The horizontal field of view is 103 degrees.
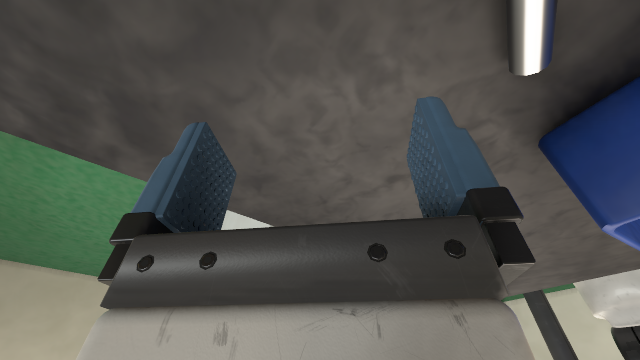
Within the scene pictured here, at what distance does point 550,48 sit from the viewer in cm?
15.1

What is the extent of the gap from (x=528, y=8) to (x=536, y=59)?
34 millimetres

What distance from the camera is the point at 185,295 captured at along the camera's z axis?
6.2cm

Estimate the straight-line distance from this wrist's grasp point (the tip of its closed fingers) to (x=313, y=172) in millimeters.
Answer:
139

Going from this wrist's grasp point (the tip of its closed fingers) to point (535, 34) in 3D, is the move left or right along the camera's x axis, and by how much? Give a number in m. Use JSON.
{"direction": "right", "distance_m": 0.123}

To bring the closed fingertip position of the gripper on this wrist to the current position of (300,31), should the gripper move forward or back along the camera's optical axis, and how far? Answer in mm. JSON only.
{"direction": "forward", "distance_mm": 34}

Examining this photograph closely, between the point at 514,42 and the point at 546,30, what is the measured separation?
1.4 cm

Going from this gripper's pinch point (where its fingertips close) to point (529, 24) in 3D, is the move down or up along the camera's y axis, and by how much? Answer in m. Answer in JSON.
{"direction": "up", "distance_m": 0.065}

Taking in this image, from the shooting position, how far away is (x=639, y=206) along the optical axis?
0.531 ft

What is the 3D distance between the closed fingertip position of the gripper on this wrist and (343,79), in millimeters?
82

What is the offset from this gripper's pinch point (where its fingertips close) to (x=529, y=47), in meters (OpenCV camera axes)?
(0.125, -0.057, 0.019)

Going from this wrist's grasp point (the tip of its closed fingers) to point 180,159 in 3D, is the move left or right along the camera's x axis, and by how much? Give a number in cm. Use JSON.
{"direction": "left", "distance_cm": 5.3}

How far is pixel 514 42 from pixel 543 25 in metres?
0.014

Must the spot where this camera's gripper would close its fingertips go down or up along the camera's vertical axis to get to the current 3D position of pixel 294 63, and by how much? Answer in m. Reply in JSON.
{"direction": "up", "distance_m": 0.062}

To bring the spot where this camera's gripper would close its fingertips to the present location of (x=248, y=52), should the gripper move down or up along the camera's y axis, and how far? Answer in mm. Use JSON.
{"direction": "up", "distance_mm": 66}

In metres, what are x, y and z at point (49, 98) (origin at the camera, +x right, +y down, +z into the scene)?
(-0.213, -0.064, 0.203)

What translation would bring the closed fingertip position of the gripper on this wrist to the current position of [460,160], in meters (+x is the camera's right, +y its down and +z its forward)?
(0.049, 0.013, -0.046)

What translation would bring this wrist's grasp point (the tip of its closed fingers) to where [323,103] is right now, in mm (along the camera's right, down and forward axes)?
(6, -41, 74)

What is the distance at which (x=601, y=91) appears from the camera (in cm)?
19.4

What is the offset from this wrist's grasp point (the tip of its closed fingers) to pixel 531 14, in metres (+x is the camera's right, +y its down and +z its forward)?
(0.115, -0.067, 0.006)
